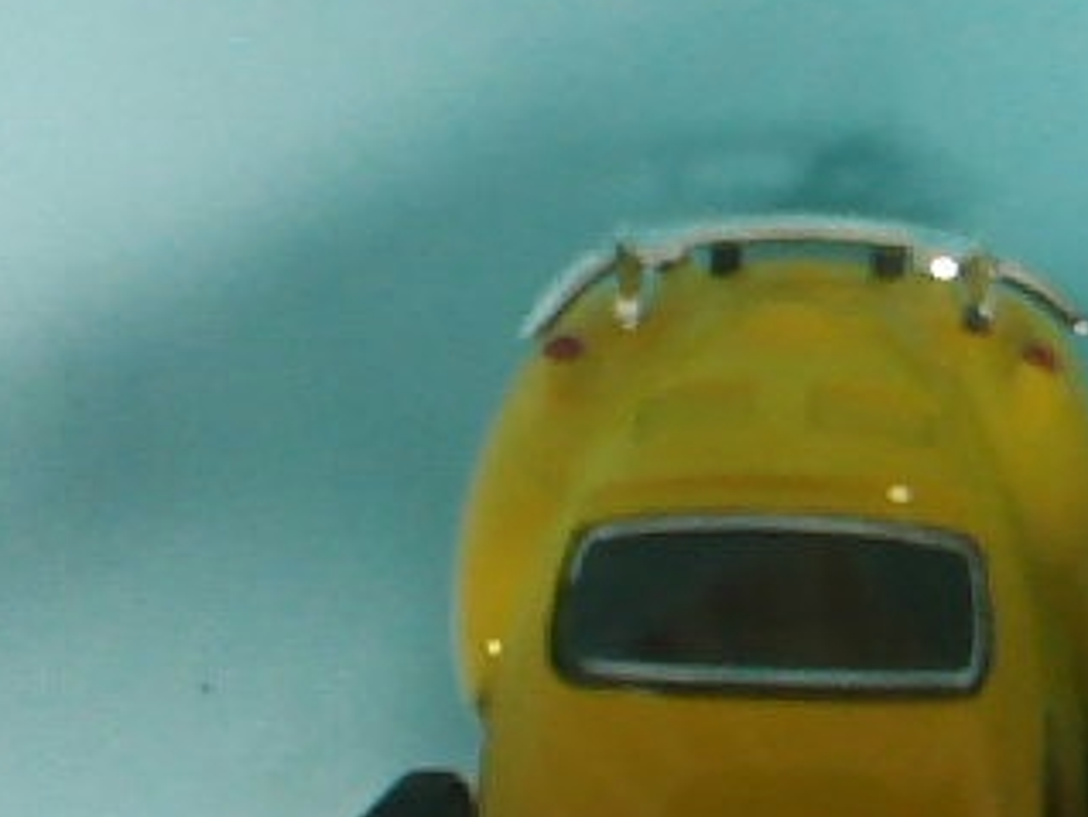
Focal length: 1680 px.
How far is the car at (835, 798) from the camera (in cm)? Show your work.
Real size ≈ 3.9 cm
Edge pixels: (480, 798), (1086, 798)
Size in pixels = 1086 − 480 = 606 px
Depth = focal length × real size ÷ size in pixels = 1680 × 3.9 ÷ 606 = 10.8 cm
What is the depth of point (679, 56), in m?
0.137
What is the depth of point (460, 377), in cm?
14.0
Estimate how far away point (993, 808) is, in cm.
9.9
